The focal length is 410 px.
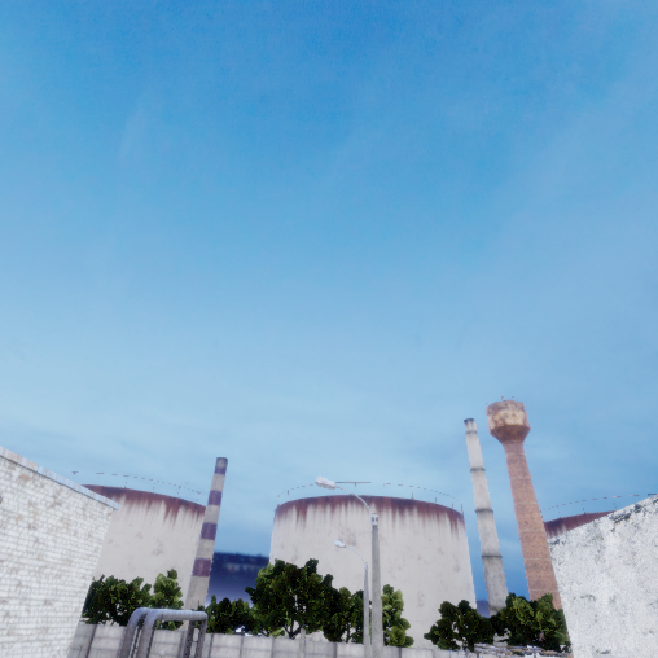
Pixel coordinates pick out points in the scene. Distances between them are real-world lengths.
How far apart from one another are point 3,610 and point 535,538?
74951 mm

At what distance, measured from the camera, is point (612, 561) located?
10344 mm

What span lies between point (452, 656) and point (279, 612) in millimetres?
16214

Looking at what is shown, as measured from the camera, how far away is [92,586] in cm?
4603

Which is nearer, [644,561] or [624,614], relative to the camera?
[644,561]

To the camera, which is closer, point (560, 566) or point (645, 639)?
point (645, 639)

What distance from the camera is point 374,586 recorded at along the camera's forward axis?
15107 millimetres

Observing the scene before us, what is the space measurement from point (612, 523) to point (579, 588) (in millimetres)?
2893

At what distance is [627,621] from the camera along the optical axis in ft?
32.1

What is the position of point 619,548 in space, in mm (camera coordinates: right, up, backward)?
(6802, -5152, -10038)

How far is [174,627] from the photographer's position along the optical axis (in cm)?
4160

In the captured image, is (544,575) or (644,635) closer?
(644,635)

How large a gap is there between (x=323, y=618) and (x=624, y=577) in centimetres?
4000

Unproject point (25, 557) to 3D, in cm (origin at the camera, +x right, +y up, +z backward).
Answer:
(-1598, -1197, -2152)

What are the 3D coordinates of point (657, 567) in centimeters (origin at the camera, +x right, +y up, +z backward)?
(673, -491, -882)

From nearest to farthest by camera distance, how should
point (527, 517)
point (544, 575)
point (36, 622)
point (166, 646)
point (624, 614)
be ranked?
point (624, 614)
point (36, 622)
point (166, 646)
point (544, 575)
point (527, 517)

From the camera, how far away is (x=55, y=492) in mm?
23597

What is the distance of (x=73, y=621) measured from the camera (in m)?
25.3

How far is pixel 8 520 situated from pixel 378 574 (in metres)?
18.5

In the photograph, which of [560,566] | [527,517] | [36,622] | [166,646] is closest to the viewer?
[560,566]

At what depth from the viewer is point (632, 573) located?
9590 millimetres

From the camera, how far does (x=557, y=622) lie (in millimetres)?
41634

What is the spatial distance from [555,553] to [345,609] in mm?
41239
